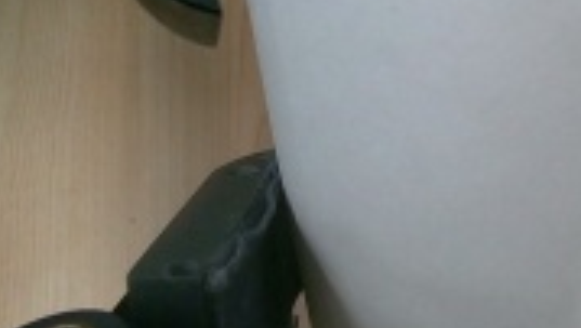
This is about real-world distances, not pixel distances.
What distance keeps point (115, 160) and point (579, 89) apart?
0.223 meters

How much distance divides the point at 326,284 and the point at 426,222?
1.9 centimetres

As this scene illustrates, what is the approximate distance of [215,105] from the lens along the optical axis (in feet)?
0.867

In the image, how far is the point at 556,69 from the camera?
2.31 inches

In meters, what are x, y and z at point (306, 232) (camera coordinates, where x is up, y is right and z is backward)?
(-0.008, 0.002, -0.084)

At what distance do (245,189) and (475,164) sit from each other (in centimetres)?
3.3

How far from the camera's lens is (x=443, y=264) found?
0.071 meters

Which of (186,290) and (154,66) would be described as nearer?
(186,290)

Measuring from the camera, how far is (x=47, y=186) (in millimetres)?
269

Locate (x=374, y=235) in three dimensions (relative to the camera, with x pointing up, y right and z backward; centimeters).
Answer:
(-0.7, 0.9, -7.3)

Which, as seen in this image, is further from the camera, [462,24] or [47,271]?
[47,271]

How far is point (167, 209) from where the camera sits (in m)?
0.246

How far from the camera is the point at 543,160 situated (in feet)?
0.205

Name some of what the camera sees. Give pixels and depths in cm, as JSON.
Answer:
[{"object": "cup", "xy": [504, 99], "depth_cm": 6.1}]

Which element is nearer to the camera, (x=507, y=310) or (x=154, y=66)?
(x=507, y=310)

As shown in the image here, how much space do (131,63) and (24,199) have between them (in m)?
0.063

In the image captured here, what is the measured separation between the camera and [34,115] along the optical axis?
11.47 inches

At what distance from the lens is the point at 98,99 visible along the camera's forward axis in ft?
0.936
